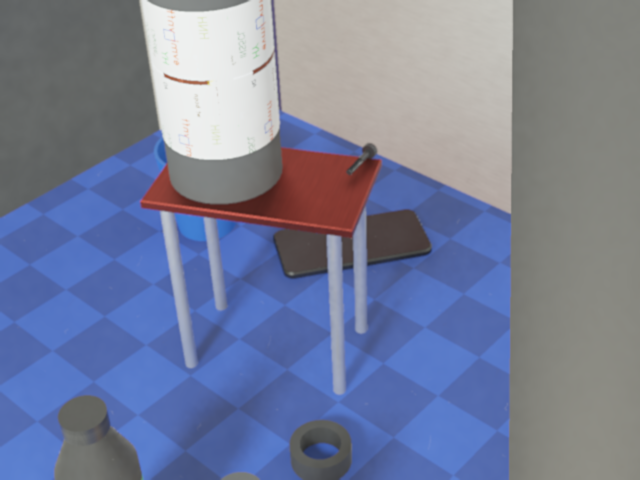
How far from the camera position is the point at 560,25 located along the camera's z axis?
0.778ft

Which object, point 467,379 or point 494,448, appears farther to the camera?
point 467,379

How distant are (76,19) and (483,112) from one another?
1.805 m

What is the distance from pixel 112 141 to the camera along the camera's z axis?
138.5 centimetres

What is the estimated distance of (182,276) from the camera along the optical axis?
82.4 cm

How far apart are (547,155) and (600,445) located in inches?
3.99

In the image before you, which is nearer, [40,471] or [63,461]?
[63,461]

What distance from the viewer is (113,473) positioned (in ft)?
2.100

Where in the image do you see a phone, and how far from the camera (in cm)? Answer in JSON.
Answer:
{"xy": [382, 244], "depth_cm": 99.4}

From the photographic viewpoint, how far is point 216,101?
0.714 metres

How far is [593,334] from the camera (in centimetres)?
28.5

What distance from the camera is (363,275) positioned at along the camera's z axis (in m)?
0.869

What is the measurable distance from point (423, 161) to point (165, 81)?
80.10 inches

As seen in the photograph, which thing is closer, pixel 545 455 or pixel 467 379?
pixel 545 455

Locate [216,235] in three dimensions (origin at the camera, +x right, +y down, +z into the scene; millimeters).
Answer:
(-90, -4, 890)

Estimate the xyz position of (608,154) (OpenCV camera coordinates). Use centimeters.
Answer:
(7.0, -2.1, 24.8)

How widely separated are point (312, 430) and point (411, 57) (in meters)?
2.484

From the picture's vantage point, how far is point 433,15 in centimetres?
338.3
